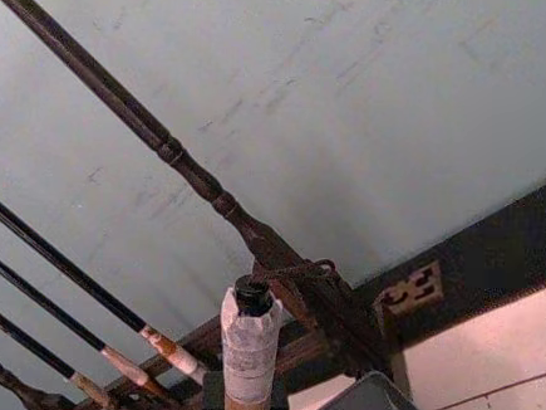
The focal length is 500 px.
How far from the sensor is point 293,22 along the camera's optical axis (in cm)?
32.7

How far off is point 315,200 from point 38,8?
240 millimetres

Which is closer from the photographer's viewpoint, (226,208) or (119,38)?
(226,208)

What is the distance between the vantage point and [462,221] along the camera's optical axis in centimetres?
38.9

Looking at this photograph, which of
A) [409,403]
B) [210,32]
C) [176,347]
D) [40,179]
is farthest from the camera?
[40,179]

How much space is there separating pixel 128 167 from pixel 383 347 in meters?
0.24

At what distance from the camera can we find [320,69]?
13.44 inches

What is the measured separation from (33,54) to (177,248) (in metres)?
0.20

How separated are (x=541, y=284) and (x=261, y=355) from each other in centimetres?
23.0

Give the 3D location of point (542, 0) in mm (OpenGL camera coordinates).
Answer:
(155, 118, -307)

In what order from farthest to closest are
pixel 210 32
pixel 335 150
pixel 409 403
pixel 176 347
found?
pixel 335 150 → pixel 210 32 → pixel 176 347 → pixel 409 403

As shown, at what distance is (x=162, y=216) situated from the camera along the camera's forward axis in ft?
1.39

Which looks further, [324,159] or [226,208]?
[324,159]

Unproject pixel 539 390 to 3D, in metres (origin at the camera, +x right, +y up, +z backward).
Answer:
(0.130, -0.091, -0.252)

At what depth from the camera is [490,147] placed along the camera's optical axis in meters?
0.36

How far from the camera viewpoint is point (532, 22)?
31.4 centimetres

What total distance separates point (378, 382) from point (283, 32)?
22.2 cm

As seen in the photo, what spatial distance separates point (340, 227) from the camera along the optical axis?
40.6cm

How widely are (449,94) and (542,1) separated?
0.226 feet

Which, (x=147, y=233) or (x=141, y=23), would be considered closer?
(x=141, y=23)

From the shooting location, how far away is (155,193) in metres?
0.41

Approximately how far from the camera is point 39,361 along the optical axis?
0.56 m

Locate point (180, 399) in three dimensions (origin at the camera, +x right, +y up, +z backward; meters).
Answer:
(-0.070, -0.147, -0.362)
